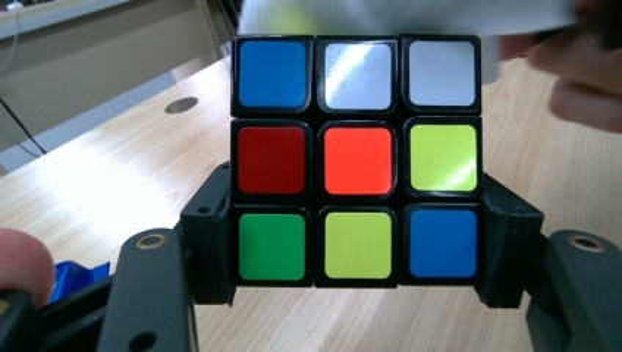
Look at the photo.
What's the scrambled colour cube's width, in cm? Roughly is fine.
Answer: 6 centimeters
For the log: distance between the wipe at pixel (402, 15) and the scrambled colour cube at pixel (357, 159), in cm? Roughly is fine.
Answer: 4 centimeters
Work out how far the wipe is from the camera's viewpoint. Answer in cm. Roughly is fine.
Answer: 8 centimeters
